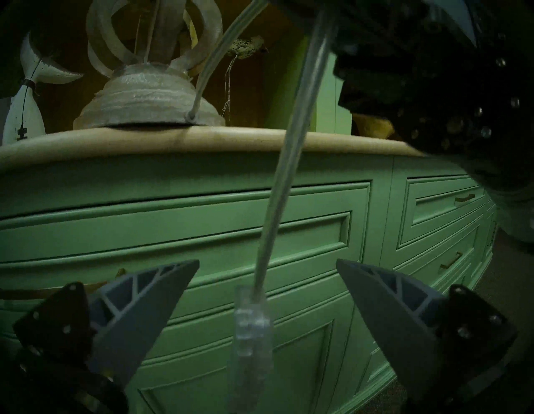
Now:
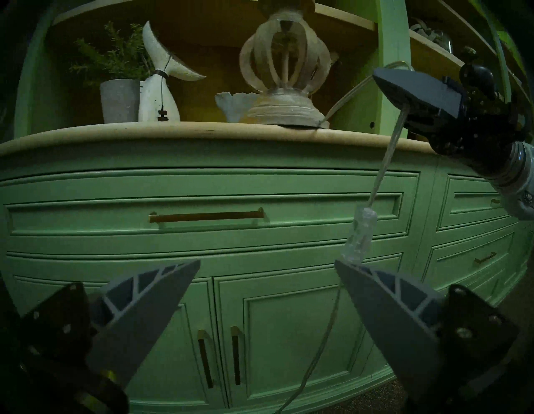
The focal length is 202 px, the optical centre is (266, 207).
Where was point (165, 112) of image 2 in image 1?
[25, 130]
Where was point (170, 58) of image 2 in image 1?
[40, 62]
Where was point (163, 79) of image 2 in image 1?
[28, 89]
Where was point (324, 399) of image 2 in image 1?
out of view
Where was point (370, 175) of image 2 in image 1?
[300, 194]
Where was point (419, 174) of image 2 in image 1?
[370, 183]
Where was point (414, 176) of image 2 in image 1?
[364, 186]
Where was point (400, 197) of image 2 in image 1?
[347, 218]
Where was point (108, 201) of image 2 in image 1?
out of view
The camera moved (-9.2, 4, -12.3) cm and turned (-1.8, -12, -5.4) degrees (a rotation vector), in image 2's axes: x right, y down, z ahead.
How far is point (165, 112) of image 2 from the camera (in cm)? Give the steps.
Match in image 1: (25, 130)
Lens distortion: too large to triangulate
Depth ≈ 38.7 cm
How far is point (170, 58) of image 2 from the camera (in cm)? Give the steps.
Match in image 1: (40, 62)
Lens distortion: too large to triangulate
Depth ≈ 36.9 cm
